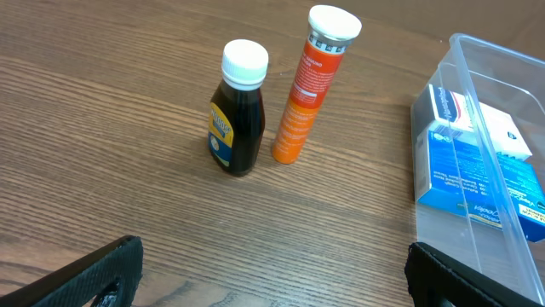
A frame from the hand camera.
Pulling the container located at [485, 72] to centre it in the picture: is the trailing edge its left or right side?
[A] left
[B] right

B

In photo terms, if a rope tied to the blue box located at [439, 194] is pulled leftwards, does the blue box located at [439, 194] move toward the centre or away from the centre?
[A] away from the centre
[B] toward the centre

B

